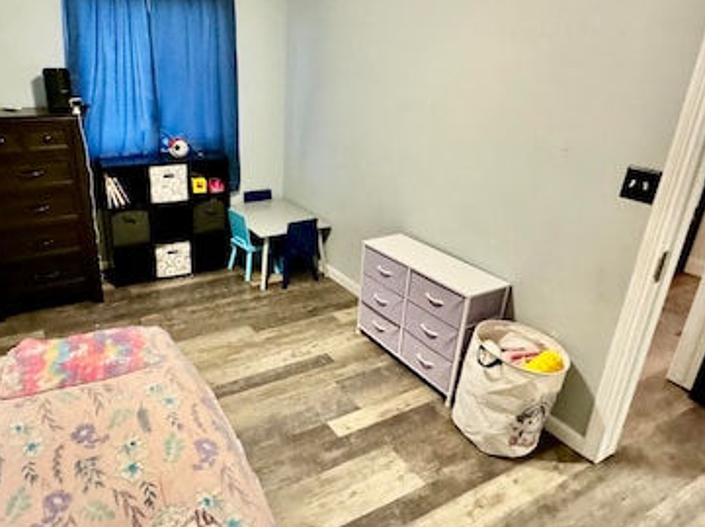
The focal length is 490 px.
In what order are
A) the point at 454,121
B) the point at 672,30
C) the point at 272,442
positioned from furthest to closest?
the point at 454,121, the point at 272,442, the point at 672,30

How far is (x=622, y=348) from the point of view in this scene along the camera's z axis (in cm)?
215

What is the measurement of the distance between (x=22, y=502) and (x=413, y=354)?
191 cm

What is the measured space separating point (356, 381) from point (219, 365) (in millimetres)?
763

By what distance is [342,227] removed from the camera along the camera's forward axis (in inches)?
143

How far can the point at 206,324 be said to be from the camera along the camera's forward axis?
3055 mm

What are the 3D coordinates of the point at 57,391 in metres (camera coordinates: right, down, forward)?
(-1.26, 0.54, 1.93)

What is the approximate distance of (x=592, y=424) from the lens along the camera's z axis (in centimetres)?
229

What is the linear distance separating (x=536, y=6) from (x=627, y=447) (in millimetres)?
1994

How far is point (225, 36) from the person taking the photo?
3.47 metres

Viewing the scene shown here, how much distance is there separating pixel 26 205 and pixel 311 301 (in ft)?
6.37

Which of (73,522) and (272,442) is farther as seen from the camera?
(272,442)

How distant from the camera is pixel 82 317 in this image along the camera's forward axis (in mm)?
2976

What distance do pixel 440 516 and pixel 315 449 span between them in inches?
22.2

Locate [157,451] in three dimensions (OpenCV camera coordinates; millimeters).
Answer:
(-725, 681, 1720)

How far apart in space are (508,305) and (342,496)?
122 centimetres

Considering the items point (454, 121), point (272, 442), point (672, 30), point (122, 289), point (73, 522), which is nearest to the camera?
point (73, 522)

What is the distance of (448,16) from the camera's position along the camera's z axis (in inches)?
99.3

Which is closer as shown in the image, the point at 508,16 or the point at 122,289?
the point at 508,16

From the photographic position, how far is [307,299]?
3490mm

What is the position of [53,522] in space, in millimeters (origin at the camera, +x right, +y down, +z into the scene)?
(-932, 796, 1425)

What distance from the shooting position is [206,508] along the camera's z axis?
1550mm

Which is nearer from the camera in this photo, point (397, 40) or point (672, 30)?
point (672, 30)
